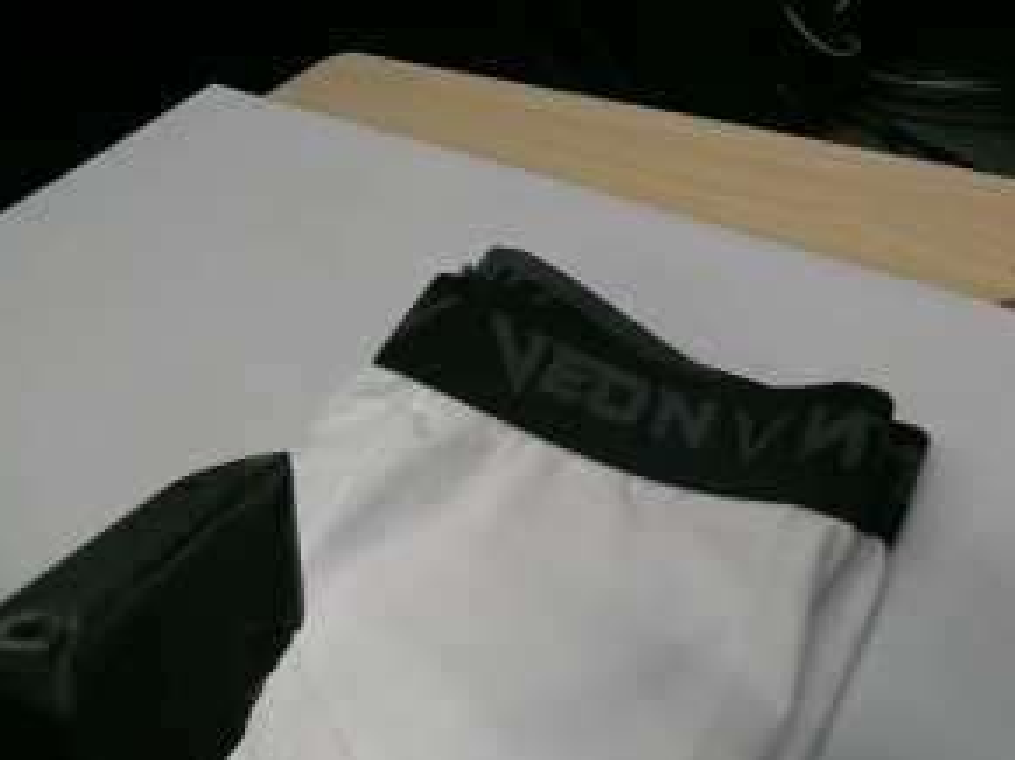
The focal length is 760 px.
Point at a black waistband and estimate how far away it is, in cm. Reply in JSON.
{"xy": [509, 337], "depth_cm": 21.7}
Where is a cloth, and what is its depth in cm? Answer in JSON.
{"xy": [593, 565], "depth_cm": 20.3}
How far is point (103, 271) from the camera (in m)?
0.392
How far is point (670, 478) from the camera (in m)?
0.198
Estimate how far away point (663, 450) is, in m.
0.201
